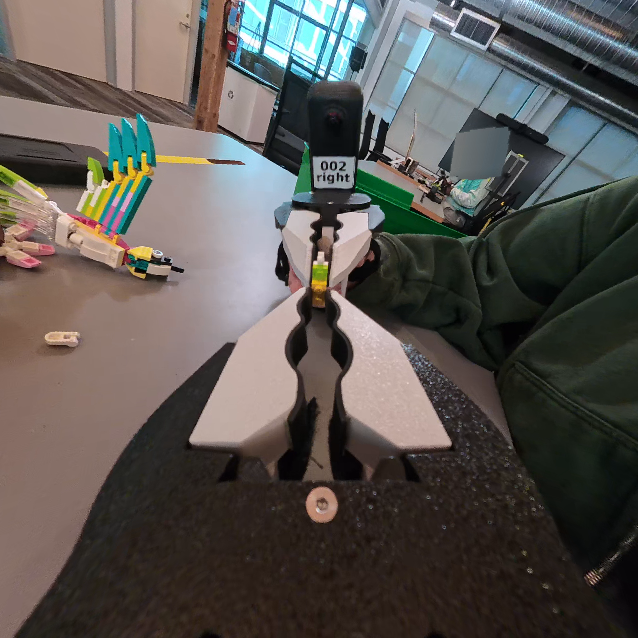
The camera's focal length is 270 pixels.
The range offset of the bird model at pixel (x=103, y=224) beyond the small lego strip at pixel (x=318, y=279) is 0.054 meters.
Looking at the point at (x=263, y=355) and the point at (x=327, y=424), what sits nearer the lens is the point at (x=263, y=355).
The table at pixel (x=138, y=362) has a depth from the camera of 0.169 meters.
